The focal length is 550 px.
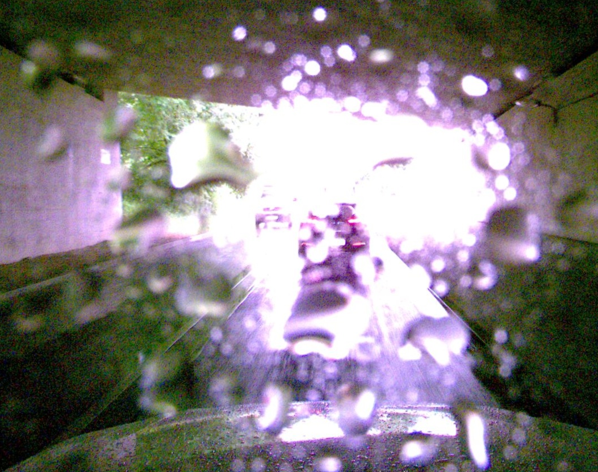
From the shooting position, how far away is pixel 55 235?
599 inches

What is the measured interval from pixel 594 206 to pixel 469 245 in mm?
3199

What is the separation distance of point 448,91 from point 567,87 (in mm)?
4710

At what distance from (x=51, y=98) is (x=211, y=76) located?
4.51 m

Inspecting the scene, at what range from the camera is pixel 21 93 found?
13.5 meters

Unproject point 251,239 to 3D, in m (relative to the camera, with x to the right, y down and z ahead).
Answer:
(-1.56, 0.07, 19.39)

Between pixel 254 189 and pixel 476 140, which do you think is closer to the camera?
pixel 476 140

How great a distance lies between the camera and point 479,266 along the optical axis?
33.4ft

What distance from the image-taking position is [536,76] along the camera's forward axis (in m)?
16.3

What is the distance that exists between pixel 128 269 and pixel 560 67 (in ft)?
42.7

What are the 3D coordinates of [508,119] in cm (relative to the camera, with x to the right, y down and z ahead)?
(776, -423, 1953)

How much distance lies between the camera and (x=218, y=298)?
8469 millimetres

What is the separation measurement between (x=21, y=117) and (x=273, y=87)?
773cm

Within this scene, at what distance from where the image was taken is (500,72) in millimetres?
16050

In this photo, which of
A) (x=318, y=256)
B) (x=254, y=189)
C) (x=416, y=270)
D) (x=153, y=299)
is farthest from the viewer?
(x=254, y=189)

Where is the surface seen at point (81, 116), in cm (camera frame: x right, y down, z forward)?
(-649, -359, 1678)

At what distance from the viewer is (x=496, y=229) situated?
18659 millimetres

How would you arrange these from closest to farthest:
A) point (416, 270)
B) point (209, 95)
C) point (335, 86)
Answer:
1. point (416, 270)
2. point (335, 86)
3. point (209, 95)

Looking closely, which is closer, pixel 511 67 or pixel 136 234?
pixel 511 67

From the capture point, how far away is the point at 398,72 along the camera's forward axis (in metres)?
16.2

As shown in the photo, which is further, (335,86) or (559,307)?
(335,86)

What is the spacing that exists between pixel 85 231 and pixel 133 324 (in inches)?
427

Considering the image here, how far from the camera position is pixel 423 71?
16.0 metres
